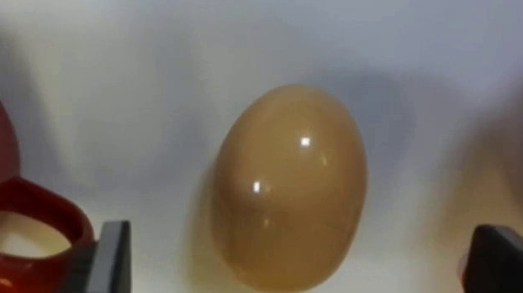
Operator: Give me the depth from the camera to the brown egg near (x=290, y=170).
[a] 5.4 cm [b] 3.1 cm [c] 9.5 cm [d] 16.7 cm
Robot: d
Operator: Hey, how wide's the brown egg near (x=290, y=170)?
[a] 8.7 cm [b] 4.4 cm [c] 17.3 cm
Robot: b
